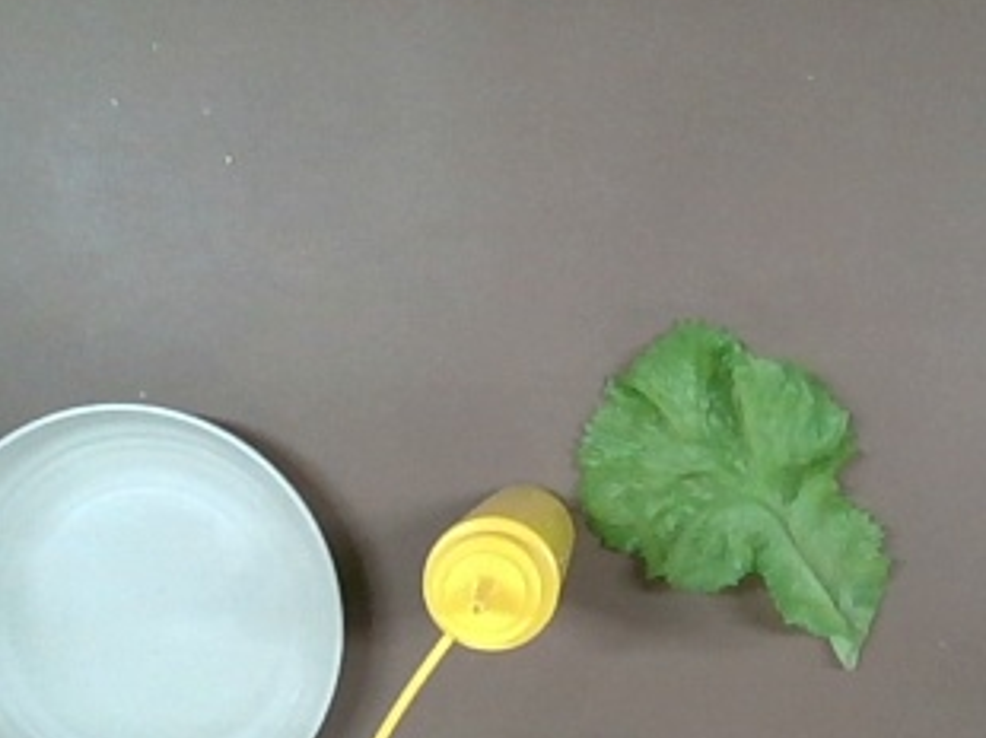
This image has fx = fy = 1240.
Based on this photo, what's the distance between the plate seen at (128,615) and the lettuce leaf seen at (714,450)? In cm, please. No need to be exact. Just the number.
28
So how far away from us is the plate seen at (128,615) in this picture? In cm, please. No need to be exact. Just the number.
57
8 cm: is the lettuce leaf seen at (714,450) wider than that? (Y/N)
Y
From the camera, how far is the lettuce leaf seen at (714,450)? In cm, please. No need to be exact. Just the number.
55
